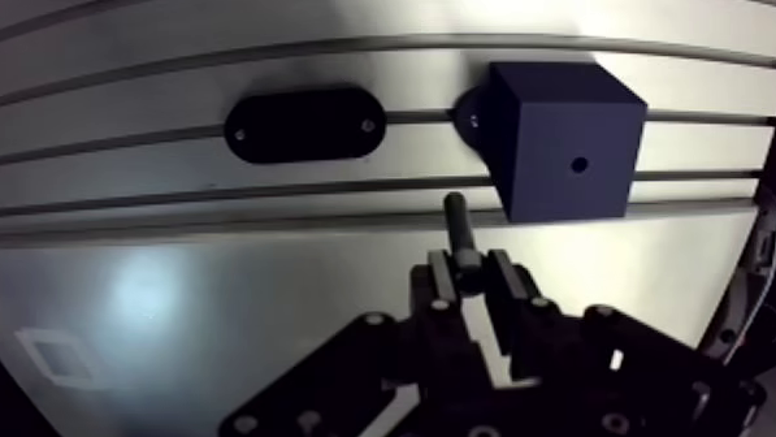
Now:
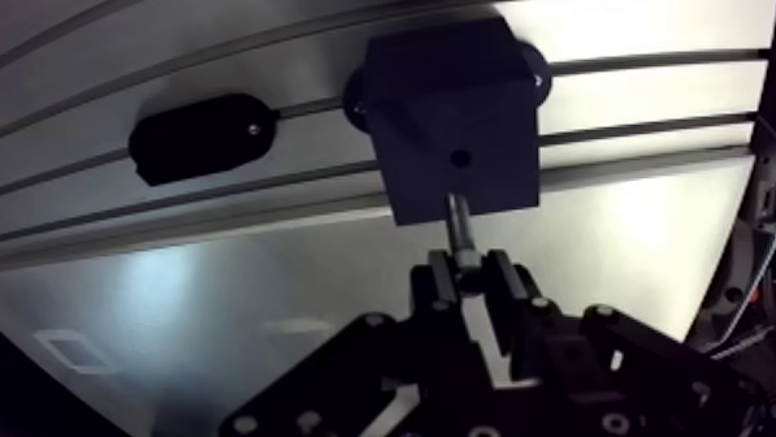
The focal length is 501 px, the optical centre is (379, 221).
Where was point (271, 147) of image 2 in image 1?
[376, 148]
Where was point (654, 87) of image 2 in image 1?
[691, 140]
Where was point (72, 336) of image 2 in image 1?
[64, 339]
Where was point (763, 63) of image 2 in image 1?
[771, 129]
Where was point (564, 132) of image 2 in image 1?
hidden
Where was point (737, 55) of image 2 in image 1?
[752, 120]
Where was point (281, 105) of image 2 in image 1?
[395, 109]
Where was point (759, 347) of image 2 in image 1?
hidden
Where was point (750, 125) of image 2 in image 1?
[755, 181]
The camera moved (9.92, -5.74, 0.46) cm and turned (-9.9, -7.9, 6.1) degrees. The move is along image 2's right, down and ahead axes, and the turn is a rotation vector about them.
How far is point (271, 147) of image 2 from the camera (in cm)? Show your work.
Same point in image 1: (376, 148)
Lens distortion: small
Without the rotation = (376, 148) rotated by (9.9, 7.9, -6.1) degrees = (434, 52)
Disparity in x = 434 − 271 = 163 px
Pixels from centre = 434 − 379 = 55 px
Depth = (focal length × move right − pixels from centre × move ahead) / disparity = (501 × 9.92 − 55 × 0.46) / 163 = (4969.92 − 25.3) / 163 = 4944.62 / 163 = 30.3 cm
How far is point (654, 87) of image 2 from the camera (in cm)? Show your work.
Same point in image 1: (691, 140)
Lens distortion: too large to triangulate
Estimated depth ≈ 26.5 cm
